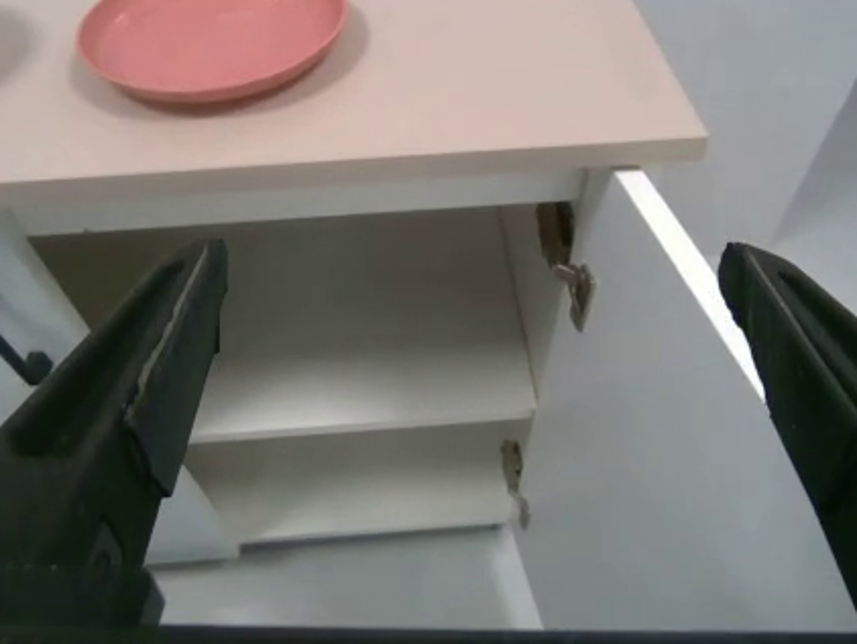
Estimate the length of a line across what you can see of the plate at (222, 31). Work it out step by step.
Actual span ≈ 17.0 cm
Endpoints: (77, 48), (344, 18)
Apparent span = √((344 − 77)² + (48 − 18)²) = 269 px
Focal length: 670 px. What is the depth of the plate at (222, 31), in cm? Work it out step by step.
Depth = focal length × actual span / apparent span = 670 × 17.0 / 269 = 42.3 cm
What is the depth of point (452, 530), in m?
1.00
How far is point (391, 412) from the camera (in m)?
0.69
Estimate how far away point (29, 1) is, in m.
0.48
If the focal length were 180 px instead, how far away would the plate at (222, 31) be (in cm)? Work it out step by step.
Depth = focal length × actual span / apparent span = 180 × 17.0 / 269 = 11.4 cm
